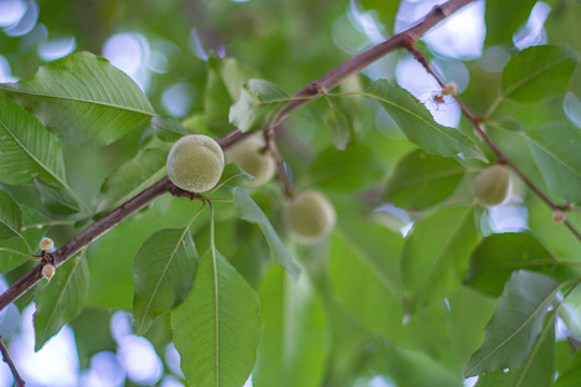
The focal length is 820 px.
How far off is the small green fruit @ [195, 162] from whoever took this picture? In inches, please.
approximately 14 inches
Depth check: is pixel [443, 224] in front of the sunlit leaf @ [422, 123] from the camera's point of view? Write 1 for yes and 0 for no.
0
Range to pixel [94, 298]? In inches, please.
approximately 20 inches
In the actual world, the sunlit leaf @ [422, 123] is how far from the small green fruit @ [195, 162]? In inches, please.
approximately 4 inches
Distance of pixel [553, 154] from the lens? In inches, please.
approximately 17 inches
